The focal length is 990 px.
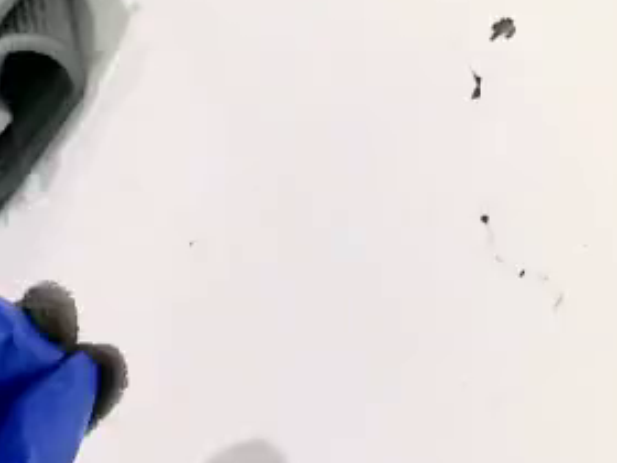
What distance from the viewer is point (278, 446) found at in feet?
0.552

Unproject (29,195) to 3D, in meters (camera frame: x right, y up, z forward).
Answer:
(-0.075, 0.010, 0.262)

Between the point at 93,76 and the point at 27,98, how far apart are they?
22 millimetres

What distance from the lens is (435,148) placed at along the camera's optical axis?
0.172 meters

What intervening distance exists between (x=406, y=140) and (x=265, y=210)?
33 millimetres

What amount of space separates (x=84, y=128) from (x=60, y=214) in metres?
0.024

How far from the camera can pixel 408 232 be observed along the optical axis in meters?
0.168

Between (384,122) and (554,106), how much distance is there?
3.3 centimetres

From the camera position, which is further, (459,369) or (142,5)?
(142,5)

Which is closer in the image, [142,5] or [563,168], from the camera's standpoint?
[563,168]

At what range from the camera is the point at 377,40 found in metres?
0.192

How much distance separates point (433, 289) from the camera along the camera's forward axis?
0.160 metres

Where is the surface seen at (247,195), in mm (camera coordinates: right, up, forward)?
(-12, 7, 200)

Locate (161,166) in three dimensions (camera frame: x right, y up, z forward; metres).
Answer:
(-0.033, 0.015, 0.225)

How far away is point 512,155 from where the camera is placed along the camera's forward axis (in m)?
0.161

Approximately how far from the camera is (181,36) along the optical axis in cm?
24.0

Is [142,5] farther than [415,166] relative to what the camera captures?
Yes

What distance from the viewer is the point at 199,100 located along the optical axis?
224mm

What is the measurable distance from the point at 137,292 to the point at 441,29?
3.25 inches

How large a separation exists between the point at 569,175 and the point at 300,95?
0.065 metres

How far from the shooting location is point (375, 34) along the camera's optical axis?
193 mm
